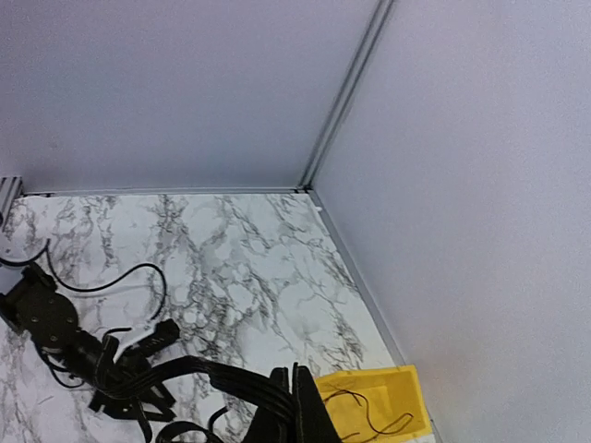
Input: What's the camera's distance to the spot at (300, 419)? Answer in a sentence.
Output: The range from the camera to the spot at (300, 419) is 6.5 cm.
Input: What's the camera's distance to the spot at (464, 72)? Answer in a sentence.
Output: The range from the camera to the spot at (464, 72) is 41.8 cm.
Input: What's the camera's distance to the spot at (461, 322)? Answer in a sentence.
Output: The range from the camera to the spot at (461, 322) is 44.2 cm.
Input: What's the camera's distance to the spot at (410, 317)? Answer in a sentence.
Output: The range from the camera to the spot at (410, 317) is 54.3 cm.
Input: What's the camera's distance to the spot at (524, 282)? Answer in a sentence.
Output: The range from the camera to the spot at (524, 282) is 34.7 cm.
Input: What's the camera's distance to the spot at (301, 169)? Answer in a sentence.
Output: The range from the camera to the spot at (301, 169) is 83.6 cm.
